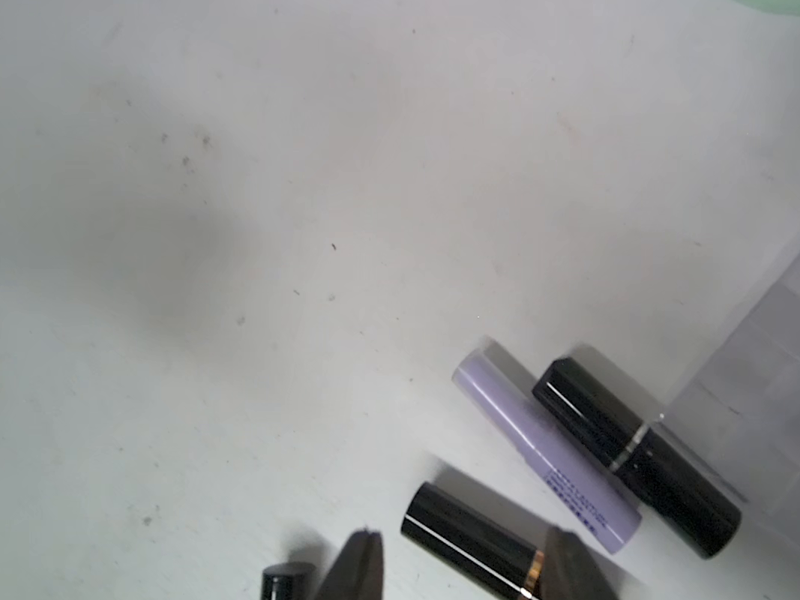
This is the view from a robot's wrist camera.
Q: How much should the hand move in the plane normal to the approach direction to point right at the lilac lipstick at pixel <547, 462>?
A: right: 0.033 metres / down: 0.051 metres
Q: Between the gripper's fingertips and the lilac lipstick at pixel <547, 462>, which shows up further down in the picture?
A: the gripper's fingertips
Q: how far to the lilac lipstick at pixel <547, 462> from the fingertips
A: 0.094 metres
